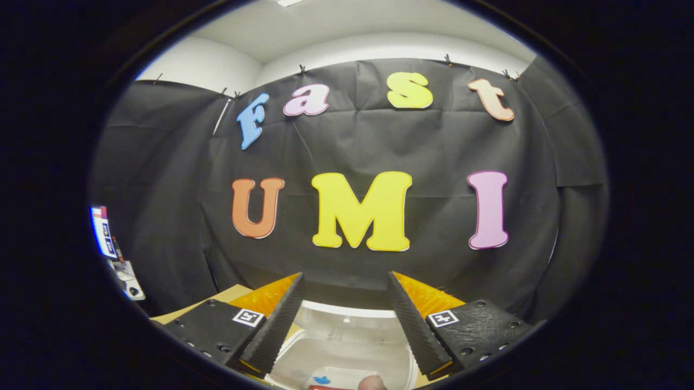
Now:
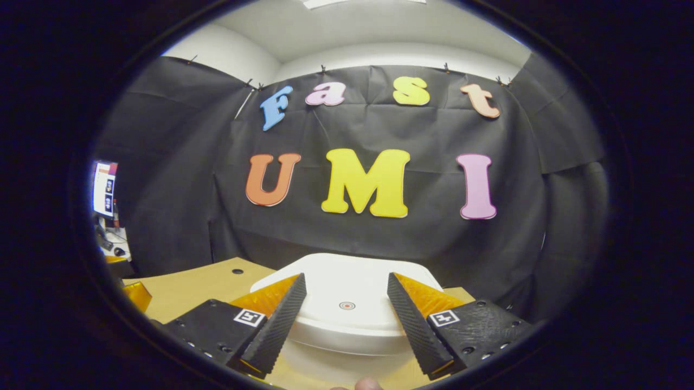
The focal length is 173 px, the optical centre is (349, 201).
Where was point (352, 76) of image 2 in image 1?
[336, 76]
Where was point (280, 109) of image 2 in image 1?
[256, 123]
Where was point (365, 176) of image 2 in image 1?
[358, 206]
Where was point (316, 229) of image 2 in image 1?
[310, 263]
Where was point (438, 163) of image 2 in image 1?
[446, 185]
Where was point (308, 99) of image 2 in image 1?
[286, 109]
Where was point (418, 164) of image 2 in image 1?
[421, 188]
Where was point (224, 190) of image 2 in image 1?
[212, 218]
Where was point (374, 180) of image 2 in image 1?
[369, 210]
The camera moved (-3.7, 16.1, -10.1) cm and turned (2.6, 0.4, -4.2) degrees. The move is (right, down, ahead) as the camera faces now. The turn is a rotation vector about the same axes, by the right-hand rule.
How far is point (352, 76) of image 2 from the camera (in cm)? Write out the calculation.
Match in image 1: (336, 76)
Lens distortion: too large to triangulate
Depth ≈ 75.5 cm
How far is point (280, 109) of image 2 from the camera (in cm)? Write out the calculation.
Match in image 1: (256, 123)
Lens distortion: too large to triangulate
Depth ≈ 84.0 cm
